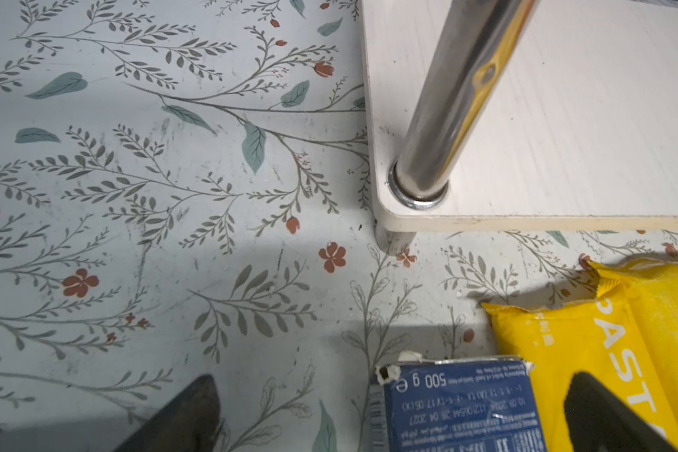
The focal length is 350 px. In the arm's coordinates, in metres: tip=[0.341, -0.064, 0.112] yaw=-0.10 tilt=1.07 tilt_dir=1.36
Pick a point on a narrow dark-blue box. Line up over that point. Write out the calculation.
Narrow dark-blue box: pixel (457, 431)
Where the gripper would land: (355, 414)
Error right in the picture: about 0.040 m
Error up in the picture: about -0.008 m
Picture right, in the arm's axes = (cos(yaw), sin(yaw)) = (cos(-0.10), sin(-0.10)) = (0.995, -0.100)
Picture up, in the arm's axes = (-sin(yaw), cos(yaw)) = (0.100, 0.995)
Move = error right * picture right + error up * picture up = 0.040 * (0.995, -0.100) + (-0.008) * (0.100, 0.995) = (0.039, -0.012) m
Goal = tip + move = (0.341, -0.064) + (0.039, -0.012) = (0.380, -0.076) m
Length of the move = sqrt(0.039^2 + (-0.012)^2) = 0.041 m
Lined up to begin with (within 0.02 m)? 0.041 >= 0.02, so no
